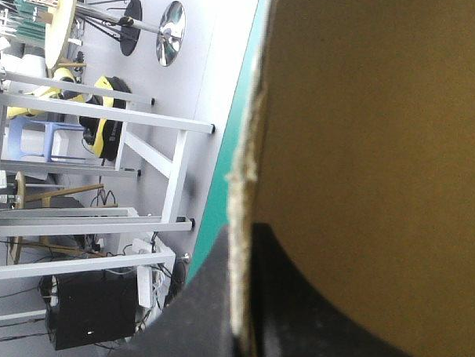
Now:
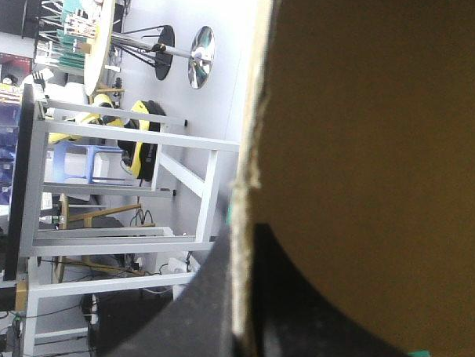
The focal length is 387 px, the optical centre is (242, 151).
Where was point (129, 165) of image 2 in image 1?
[91, 143]
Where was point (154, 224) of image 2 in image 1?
[117, 205]
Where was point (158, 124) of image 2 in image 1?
[123, 101]
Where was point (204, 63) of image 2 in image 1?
[173, 39]
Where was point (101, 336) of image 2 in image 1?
[61, 318]
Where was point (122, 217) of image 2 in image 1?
[83, 197]
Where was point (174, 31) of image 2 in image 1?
[142, 5]
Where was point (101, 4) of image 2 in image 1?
out of view
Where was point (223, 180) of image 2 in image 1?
[192, 161]
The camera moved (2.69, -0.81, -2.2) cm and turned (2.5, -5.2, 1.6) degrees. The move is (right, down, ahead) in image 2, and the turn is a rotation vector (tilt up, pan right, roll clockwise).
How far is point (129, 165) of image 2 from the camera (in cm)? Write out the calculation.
In image 1: (91, 143)
Lens distortion: small
Corrected for the turn = (91, 143) rotated by (-2.5, 5.2, -1.6) degrees = (130, 163)
Parallax in y = 163 - 165 = -2 px, too small to triangulate
Depth by eye ≈ 380.4 cm
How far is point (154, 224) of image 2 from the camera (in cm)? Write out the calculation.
In image 1: (117, 205)
Lens distortion: small
Corrected for the turn = (117, 205) rotated by (-2.5, 5.2, -1.6) degrees = (156, 224)
Parallax in x = 156 - 154 = 2 px, too small to triangulate
Depth by eye ≈ 356.9 cm
